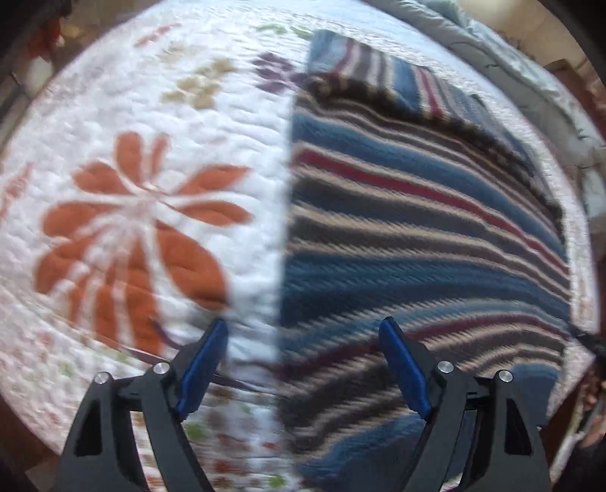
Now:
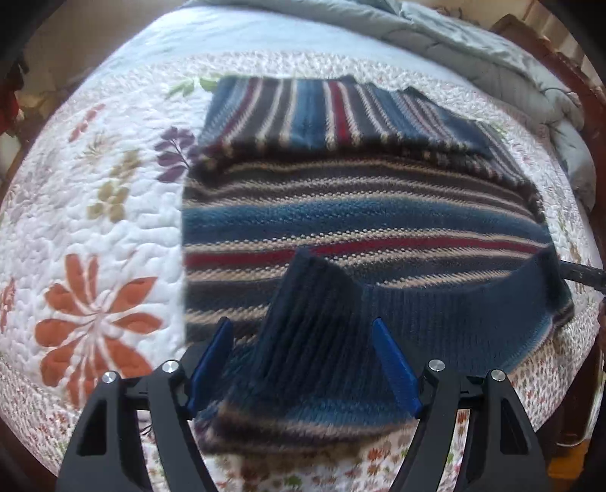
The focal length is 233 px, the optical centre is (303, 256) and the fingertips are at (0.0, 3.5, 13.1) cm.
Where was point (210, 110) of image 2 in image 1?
[312, 50]
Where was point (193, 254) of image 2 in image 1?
[311, 151]
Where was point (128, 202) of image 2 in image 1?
[219, 96]
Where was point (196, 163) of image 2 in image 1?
[310, 82]
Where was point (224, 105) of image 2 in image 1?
[329, 50]
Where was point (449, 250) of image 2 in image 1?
[502, 231]
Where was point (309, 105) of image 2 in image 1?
[403, 77]
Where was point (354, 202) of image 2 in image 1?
[442, 164]
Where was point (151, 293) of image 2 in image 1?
[238, 183]
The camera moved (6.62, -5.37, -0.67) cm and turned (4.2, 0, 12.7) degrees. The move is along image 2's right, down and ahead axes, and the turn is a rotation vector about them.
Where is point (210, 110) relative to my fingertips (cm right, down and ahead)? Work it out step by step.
In image 1: (312, 50)
Lens distortion: too large to triangulate
Depth by eye ≈ 21.0 cm
Right of the camera ≈ -10.4 cm
Down from the camera ≈ -16.6 cm
From the fingertips = (right, down, depth) - fingertips = (-10.4, -16.6, 21.0) - (0.0, 3.5, 13.1) = (-10.4, -20.1, 7.9) cm
Is that point where the fingertips would close? no
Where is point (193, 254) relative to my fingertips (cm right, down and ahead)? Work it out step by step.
In image 1: (311, 151)
Lens distortion: too large to triangulate
Depth by eye ≈ 15.2 cm
Right of the camera ≈ -7.8 cm
Down from the camera ≈ -0.2 cm
From the fingertips = (right, down, depth) - fingertips = (-7.8, -0.2, 15.2) - (0.0, 3.5, 13.1) = (-7.8, -3.7, 2.1) cm
Is that point where the fingertips would close? no
